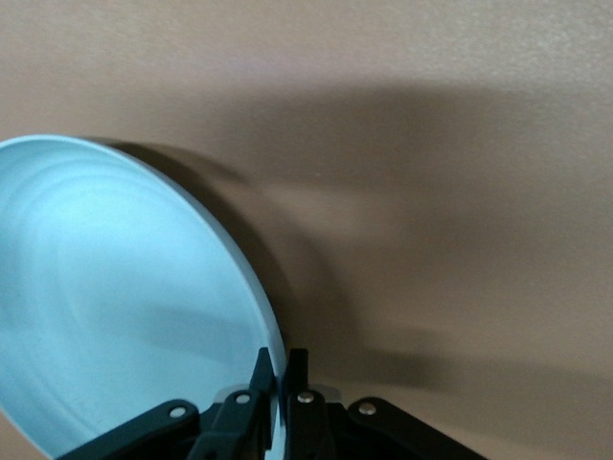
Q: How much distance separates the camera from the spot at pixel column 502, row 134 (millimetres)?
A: 114mm
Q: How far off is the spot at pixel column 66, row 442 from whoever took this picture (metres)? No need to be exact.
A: 0.21m
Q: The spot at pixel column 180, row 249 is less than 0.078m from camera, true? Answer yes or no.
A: no
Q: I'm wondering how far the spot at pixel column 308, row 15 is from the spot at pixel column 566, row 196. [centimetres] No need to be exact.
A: 10cm
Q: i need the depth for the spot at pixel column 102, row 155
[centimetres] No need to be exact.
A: 16cm
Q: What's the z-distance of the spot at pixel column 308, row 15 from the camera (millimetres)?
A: 120mm
